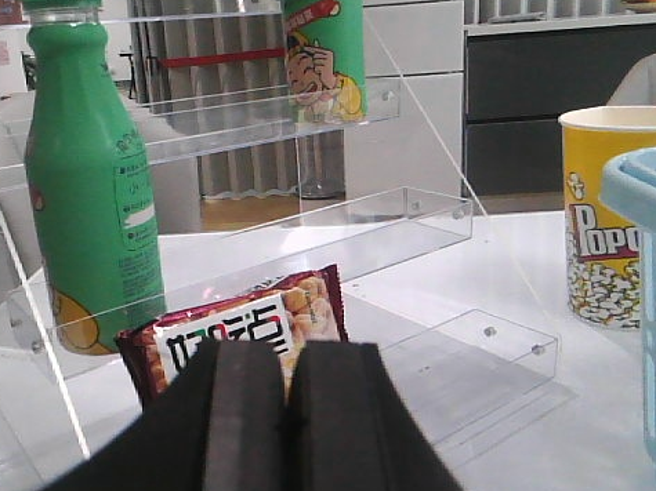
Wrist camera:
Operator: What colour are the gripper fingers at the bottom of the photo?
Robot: The gripper fingers are black.
Operator: Compute the depth of the point at (645, 448) in camera coordinates. Report lengths in cm.
Robot: ~42.5cm
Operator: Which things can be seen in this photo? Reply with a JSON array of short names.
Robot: ["plastic bottle", "snack packet", "clear display rack", "popcorn cup", "light blue container", "cartoon-printed container", "white table", "gripper fingers"]
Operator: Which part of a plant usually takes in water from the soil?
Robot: The roots usually take in water from the soil.
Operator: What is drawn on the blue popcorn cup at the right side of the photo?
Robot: The popcorn cup is actually yellow, and it has pictures of popcorn and lettering on it.
